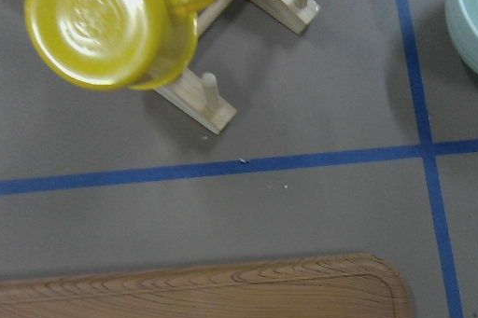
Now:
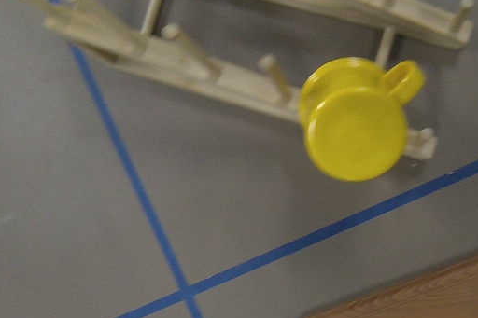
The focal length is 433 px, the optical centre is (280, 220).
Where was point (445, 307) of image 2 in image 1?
[172, 315]
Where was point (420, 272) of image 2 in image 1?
[163, 266]
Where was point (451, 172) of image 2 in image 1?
[240, 160]
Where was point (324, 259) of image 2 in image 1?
[48, 214]
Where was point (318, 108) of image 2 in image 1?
out of view
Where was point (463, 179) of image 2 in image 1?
[251, 171]
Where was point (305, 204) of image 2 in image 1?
[52, 139]
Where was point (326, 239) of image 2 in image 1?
[61, 189]
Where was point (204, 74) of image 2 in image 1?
out of view
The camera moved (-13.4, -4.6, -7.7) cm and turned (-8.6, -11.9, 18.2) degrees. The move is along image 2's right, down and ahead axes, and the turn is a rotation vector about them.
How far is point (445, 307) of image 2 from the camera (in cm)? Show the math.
In image 1: (172, 315)
Lens distortion: small
Without the rotation = (172, 315) rotated by (8.6, 11.9, -18.2) degrees = (287, 262)
Disparity in x = 287 − 445 = -158 px
Pixels from centre = 287 − 280 = 7 px
Depth = (focal length × move right − pixels from centre × move ahead) ÷ disparity = (433 × (-13.4) − 7 × (-7.7)) ÷ (-158) = (-5802.2 − (-53.9)) ÷ (-158) = -5748.3 ÷ (-158) = 36.4 cm
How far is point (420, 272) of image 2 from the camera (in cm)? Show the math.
In image 1: (163, 266)
Lens distortion: small
Without the rotation = (163, 266) rotated by (8.6, 11.9, -18.2) degrees = (264, 220)
Disparity in x = 264 − 420 = -156 px
Pixels from centre = 264 − 280 = -16 px
Depth = (focal length × move right − pixels from centre × move ahead) ÷ disparity = (433 × (-13.4) − (-16) × (-7.7)) ÷ (-156) = (-5802.2 − 123.2) ÷ (-156) = -5925.4 ÷ (-156) = 38.0 cm
